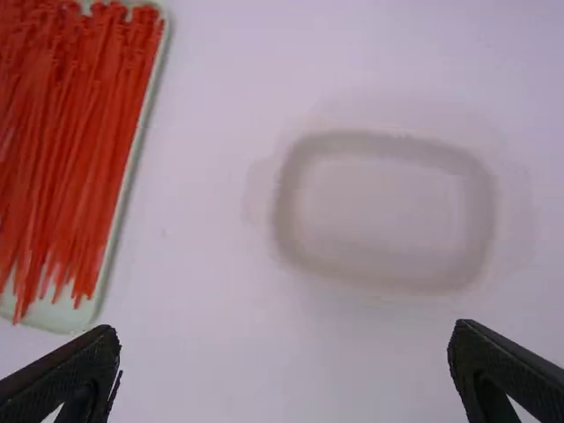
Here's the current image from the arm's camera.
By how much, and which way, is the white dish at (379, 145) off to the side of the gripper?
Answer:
0.088 metres right, more or less.
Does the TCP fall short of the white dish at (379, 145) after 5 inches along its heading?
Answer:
Yes
